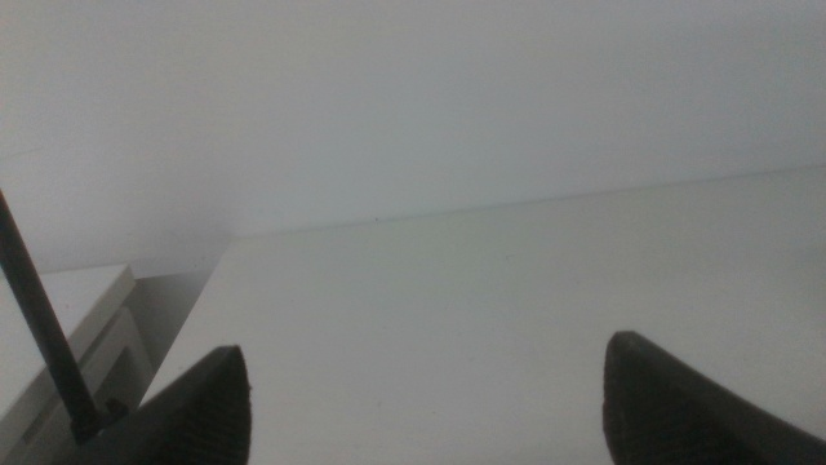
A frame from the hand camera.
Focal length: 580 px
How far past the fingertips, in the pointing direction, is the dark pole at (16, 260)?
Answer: 29 centimeters
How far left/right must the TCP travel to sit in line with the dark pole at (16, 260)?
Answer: Left: 29 centimeters
